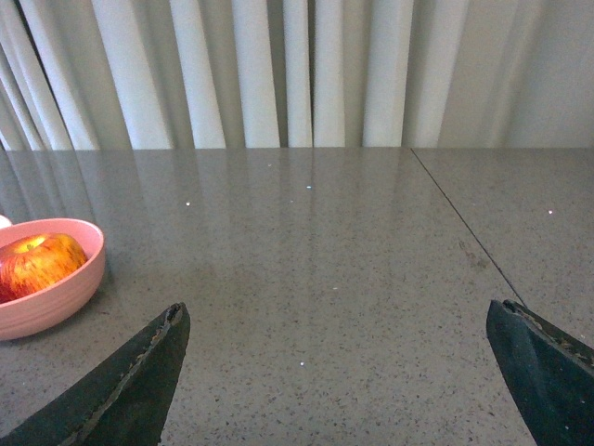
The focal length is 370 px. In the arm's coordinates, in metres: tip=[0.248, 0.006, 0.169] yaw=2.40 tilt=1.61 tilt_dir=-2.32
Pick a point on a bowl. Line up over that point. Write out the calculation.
Bowl: at (30, 315)
Where the gripper would land: below the picture
Offset right in the picture ~ -0.213 m
Offset up in the picture ~ 0.136 m
Picture right, in the arm's axes = (cos(yaw), sin(yaw)) = (cos(2.40), sin(2.40)) = (-0.737, 0.675)
Picture up, in the arm's axes = (-sin(yaw), cos(yaw)) = (-0.675, -0.737)
Move = offset right * picture right + offset up * picture up = -0.213 * (-0.737, 0.675) + 0.136 * (-0.675, -0.737) = (0.065, -0.244) m
Goal = tip + move = (0.248, 0.006) + (0.065, -0.244) = (0.313, -0.238) m
Length of the move = sqrt(0.065**2 + (-0.244)**2) = 0.253 m
Lined up before the move (within 0.02 m)? 0.253 >= 0.02, so no
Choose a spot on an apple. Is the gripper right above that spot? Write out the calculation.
Apple: at (38, 260)
Where the gripper would land: below the picture
Offset right in the picture ~ -0.228 m
Offset up in the picture ~ 0.181 m
Picture right, in the arm's axes = (cos(yaw), sin(yaw)) = (cos(2.40), sin(2.40)) = (-0.737, 0.675)
Picture up, in the arm's axes = (-sin(yaw), cos(yaw)) = (-0.675, -0.737)
Move = offset right * picture right + offset up * picture up = -0.228 * (-0.737, 0.675) + 0.181 * (-0.675, -0.737) = (0.046, -0.287) m
Goal = tip + move = (0.248, 0.006) + (0.046, -0.287) = (0.294, -0.281) m
Length of the move = sqrt(0.046**2 + (-0.287)**2) = 0.291 m
Lined up (within 0.02 m)? 0.291 >= 0.02, so no
